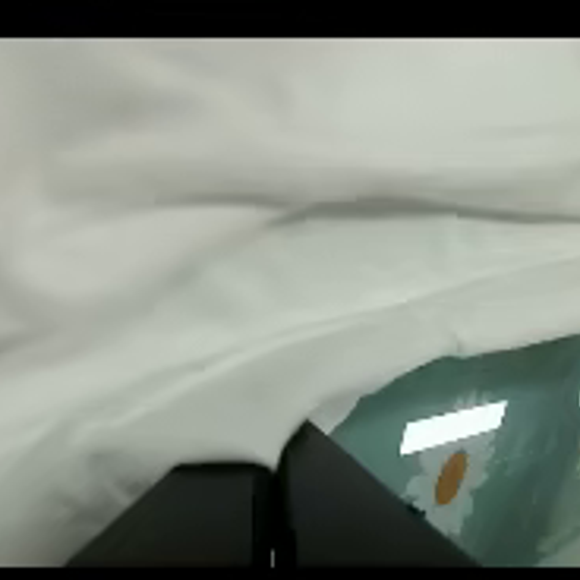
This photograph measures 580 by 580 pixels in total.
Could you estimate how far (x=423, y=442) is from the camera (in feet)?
1.497

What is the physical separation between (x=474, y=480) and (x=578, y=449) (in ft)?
0.702

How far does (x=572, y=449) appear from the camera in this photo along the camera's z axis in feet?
2.224

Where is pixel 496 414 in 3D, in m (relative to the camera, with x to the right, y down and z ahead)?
(0.145, 0.087, 0.530)

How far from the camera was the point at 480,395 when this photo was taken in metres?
0.502

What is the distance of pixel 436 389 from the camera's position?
0.452m

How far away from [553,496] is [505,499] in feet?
0.367

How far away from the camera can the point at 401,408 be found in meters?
0.425

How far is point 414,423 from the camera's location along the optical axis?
0.442 meters

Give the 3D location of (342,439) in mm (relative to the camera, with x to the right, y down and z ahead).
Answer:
(27, 77, 386)

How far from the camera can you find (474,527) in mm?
551

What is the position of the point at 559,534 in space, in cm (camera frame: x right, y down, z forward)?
(25.6, 23.3, 71.6)

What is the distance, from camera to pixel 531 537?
65.6 cm

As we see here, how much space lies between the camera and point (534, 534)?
658 mm
